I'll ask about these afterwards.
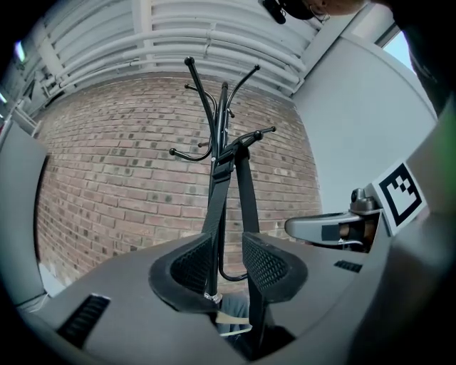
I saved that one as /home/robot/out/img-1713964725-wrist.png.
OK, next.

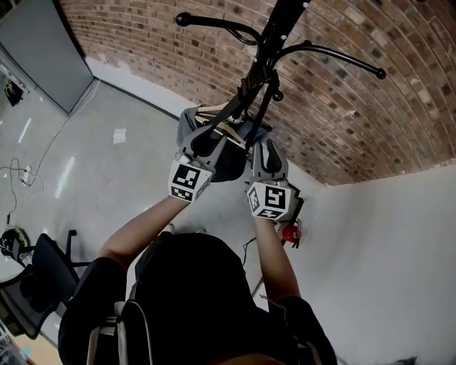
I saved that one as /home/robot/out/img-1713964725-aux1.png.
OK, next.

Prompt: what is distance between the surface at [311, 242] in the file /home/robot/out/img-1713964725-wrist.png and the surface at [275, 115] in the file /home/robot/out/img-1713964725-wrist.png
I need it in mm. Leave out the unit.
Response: 1114

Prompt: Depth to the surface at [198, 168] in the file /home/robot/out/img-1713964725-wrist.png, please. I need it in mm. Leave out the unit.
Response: 575

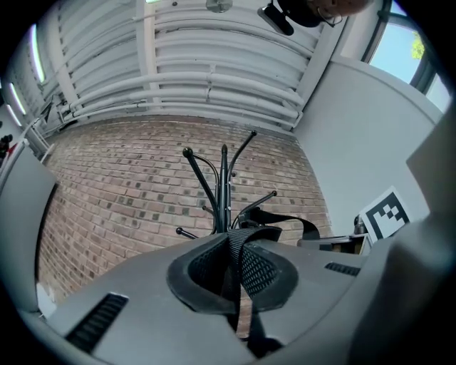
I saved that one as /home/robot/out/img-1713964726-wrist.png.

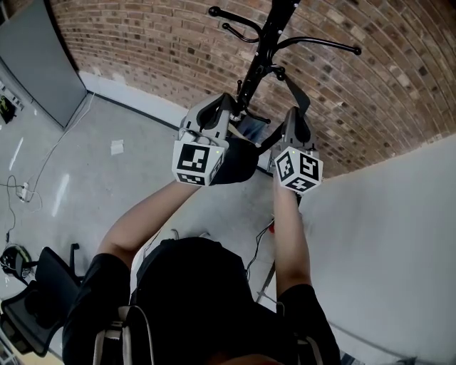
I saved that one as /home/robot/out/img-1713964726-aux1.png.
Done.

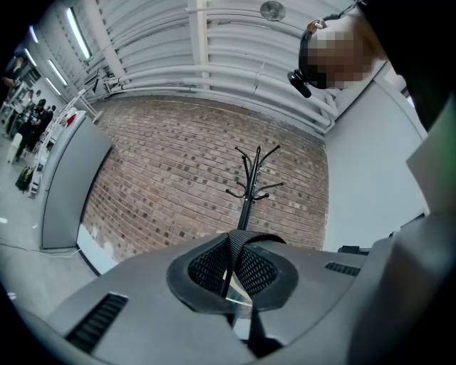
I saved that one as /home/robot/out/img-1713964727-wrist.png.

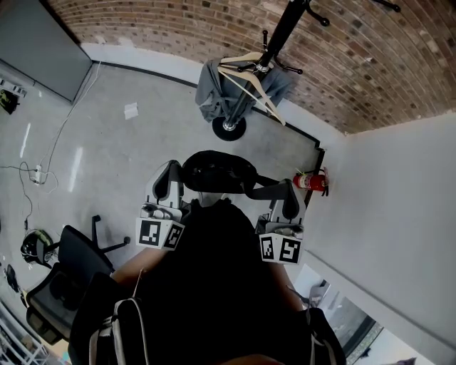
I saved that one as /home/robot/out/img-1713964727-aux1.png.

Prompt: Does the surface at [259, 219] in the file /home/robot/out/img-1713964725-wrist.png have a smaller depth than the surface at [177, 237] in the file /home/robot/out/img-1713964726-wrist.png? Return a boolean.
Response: false

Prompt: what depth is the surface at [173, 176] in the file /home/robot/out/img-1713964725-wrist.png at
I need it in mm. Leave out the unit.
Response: 530

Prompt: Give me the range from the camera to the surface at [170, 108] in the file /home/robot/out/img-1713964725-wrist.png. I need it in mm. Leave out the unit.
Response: 632

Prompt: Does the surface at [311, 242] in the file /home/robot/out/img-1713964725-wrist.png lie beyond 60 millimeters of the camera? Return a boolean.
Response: true

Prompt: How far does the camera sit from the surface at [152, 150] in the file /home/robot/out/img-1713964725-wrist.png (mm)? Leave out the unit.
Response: 533

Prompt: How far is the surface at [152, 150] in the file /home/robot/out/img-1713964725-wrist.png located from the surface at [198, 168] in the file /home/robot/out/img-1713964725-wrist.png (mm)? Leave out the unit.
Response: 290

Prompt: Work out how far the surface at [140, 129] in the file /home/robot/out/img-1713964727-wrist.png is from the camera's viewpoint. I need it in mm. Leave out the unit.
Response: 1050

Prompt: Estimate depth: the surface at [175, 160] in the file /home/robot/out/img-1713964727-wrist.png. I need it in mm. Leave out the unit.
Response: 944

